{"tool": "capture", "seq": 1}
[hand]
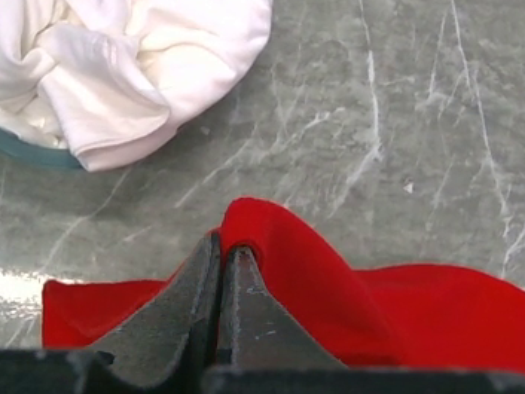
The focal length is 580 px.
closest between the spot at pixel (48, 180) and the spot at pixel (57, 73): the spot at pixel (57, 73)
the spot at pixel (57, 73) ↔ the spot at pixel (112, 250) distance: 13.6cm
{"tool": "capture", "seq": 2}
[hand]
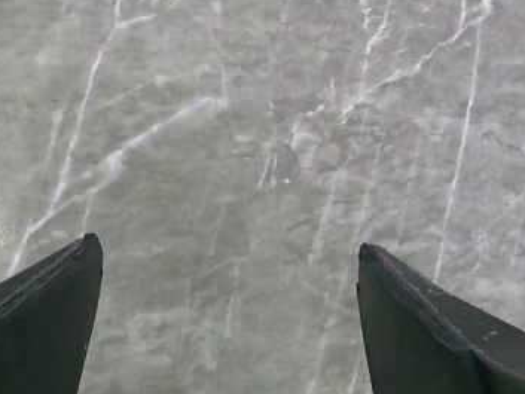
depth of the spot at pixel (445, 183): 47.2cm
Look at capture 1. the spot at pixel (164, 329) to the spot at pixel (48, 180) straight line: 35.1cm
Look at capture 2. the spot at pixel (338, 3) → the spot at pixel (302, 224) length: 18.6cm
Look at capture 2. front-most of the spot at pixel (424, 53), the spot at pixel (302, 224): the spot at pixel (302, 224)
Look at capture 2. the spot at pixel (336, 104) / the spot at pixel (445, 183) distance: 11.2cm
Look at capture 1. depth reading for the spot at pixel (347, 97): 49.8cm
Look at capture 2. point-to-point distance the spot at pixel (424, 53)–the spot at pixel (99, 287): 41.2cm
